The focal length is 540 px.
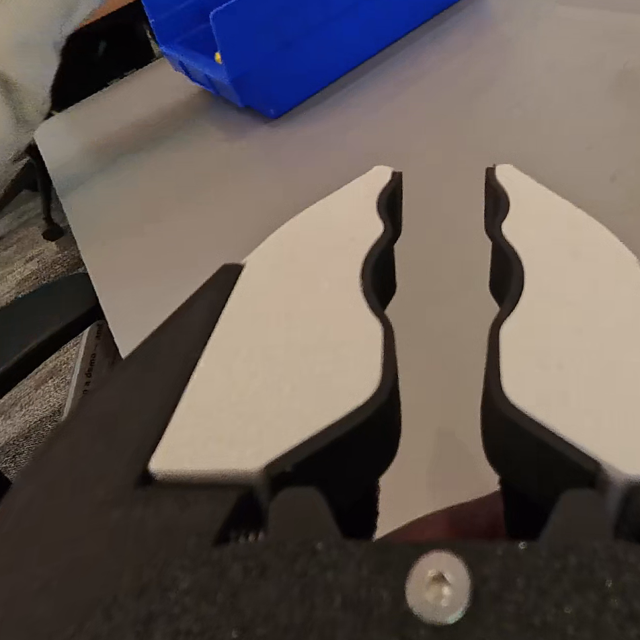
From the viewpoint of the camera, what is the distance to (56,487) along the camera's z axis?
7.4 cm

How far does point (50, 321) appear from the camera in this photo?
0.481 m

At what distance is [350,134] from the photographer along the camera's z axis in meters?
0.398

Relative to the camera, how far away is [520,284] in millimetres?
85

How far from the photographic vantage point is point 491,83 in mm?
359

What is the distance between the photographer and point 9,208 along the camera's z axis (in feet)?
9.123

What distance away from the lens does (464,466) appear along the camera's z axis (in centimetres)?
20.7

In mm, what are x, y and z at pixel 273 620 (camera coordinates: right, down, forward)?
(-2, 25, 55)

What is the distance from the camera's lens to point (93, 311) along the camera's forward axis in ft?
1.587

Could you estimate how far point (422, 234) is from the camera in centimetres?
29.4
